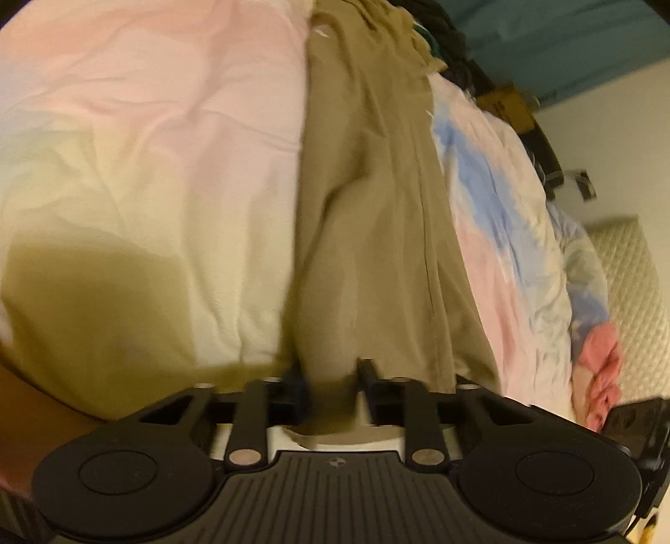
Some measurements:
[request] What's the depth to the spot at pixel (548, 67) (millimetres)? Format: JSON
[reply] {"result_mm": 1107}
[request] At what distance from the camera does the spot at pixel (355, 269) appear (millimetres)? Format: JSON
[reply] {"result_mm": 162}
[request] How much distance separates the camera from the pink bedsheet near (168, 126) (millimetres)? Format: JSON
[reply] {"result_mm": 127}
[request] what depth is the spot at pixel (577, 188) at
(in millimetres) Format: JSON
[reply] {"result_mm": 1238}
